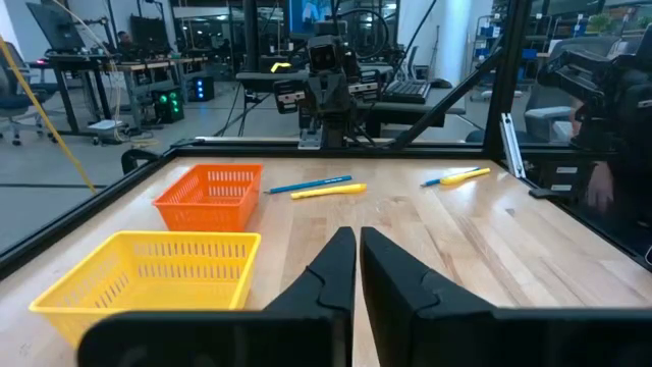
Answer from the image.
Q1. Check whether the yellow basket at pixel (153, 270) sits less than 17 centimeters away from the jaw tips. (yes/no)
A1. No.

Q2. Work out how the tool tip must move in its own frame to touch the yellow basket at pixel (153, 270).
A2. 20.0 centimeters to the left, then 15.0 centimeters down, then 20.3 centimeters forward.

